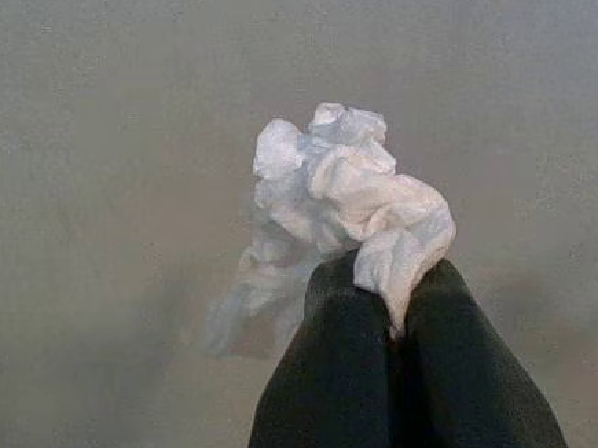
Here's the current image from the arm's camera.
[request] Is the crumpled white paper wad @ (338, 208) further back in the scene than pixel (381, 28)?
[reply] No.
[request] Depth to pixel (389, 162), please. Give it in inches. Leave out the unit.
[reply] 3.8
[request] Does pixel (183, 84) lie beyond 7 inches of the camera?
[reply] Yes.
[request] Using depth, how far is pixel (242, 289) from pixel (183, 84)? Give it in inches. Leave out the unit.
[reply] 8.2
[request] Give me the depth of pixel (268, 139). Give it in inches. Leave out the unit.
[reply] 4.1
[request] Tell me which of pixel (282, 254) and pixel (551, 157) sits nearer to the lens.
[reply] pixel (282, 254)
